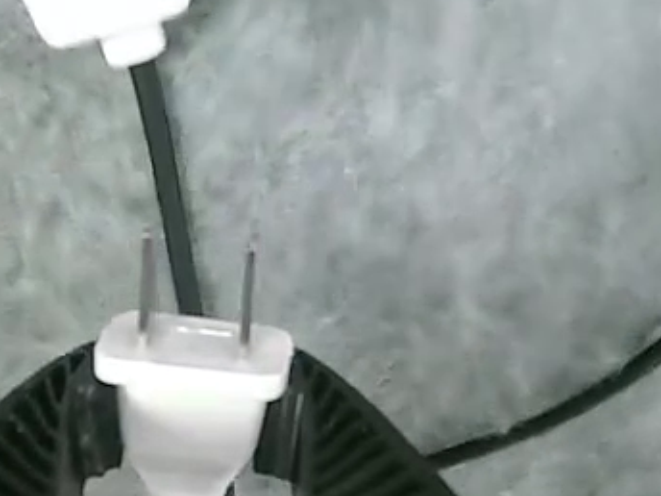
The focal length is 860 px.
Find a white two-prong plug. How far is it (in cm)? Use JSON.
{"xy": [200, 381], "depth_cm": 11.7}
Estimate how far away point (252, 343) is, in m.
0.124
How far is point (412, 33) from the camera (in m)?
0.170
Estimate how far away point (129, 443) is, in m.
0.121
